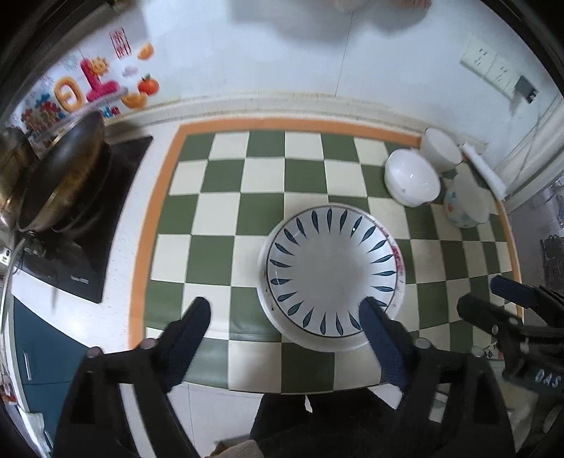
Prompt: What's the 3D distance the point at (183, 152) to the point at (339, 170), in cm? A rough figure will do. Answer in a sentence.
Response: The distance is about 32 cm.

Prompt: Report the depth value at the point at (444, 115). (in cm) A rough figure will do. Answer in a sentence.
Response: Its depth is about 38 cm.

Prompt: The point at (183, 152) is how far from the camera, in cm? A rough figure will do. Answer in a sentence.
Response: The camera is 39 cm from the point at (183, 152).

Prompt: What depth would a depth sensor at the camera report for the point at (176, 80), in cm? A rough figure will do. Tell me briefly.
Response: Roughly 35 cm from the viewpoint.

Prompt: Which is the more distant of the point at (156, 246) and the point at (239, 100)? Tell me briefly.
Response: The point at (239, 100), by depth.

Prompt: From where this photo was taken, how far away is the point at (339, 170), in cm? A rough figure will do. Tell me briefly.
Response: Around 38 cm.

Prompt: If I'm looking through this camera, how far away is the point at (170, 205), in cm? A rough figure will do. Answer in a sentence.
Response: The camera is 35 cm from the point at (170, 205).

